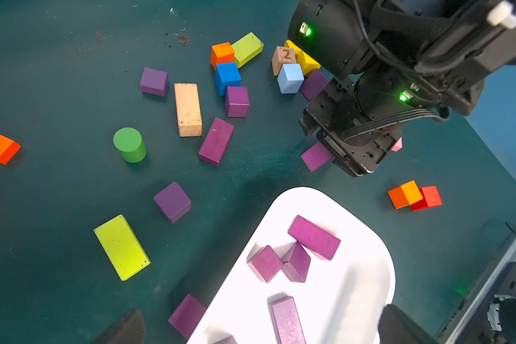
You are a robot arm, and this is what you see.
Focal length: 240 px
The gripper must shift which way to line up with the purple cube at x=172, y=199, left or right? Going by the photo, left.
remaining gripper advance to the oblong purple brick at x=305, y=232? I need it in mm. The oblong purple brick at x=305, y=232 is 176mm ahead.
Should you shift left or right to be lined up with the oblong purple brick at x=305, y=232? Right, I think.
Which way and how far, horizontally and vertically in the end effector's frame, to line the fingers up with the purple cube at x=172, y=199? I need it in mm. Shift 98mm left and 52mm down.
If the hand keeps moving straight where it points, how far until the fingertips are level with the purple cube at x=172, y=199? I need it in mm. Approximately 160mm.
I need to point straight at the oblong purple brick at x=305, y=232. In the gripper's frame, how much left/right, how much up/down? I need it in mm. Shift 58mm right and 107mm down.
